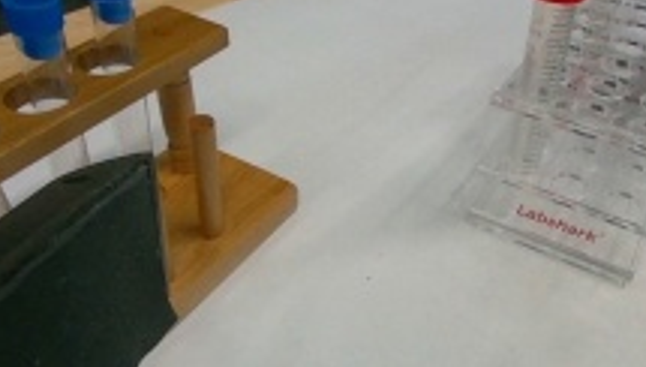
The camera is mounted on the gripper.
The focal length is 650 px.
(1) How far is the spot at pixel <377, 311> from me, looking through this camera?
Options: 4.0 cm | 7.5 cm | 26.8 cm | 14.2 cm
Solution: 26.8 cm
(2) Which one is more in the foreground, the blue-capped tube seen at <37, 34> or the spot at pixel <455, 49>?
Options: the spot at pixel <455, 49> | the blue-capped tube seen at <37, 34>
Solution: the blue-capped tube seen at <37, 34>
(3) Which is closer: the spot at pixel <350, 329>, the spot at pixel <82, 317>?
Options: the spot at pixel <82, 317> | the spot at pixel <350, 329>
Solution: the spot at pixel <82, 317>
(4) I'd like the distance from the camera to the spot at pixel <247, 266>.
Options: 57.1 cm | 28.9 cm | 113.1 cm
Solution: 28.9 cm
